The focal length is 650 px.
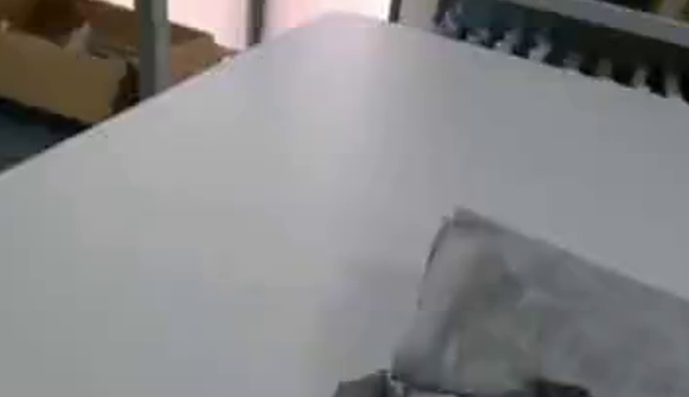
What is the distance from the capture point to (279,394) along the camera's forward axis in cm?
22.5

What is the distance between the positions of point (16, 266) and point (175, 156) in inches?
4.46

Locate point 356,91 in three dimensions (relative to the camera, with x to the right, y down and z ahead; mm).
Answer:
(10, -77, 479)

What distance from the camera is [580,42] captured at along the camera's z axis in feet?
4.73

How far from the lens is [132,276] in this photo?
0.27 metres

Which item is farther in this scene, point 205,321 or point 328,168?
point 328,168

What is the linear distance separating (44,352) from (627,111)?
1.523 feet

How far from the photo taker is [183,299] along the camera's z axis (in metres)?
0.26

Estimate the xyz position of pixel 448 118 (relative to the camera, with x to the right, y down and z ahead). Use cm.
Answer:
(7.4, -5.6, 45.8)

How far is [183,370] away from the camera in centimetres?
23.1

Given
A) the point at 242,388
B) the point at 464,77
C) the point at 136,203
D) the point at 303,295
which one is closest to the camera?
the point at 242,388

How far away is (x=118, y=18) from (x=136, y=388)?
2.30 meters

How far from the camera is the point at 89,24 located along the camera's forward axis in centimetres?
233.5

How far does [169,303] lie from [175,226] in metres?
0.05

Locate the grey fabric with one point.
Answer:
(656, 362)

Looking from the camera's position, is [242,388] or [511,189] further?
[511,189]

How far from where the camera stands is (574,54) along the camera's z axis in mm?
1407

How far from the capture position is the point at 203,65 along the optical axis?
6.896 ft
